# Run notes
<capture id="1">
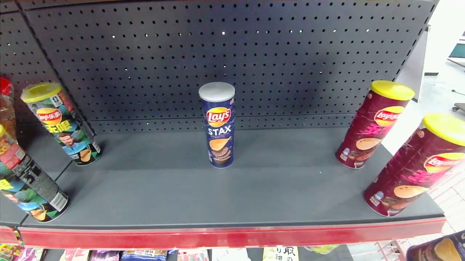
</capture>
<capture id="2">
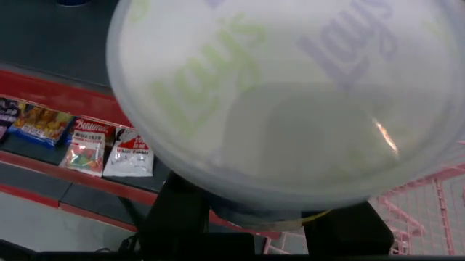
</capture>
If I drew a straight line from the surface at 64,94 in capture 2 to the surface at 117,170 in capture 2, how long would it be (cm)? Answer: 40.3 centimeters
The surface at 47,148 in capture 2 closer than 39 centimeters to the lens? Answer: No
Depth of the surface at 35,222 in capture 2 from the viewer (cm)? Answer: 102.9 centimeters
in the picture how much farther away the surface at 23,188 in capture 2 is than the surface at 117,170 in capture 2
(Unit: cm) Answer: 38.0 centimeters
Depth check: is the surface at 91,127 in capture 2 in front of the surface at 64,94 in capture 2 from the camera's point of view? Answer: No
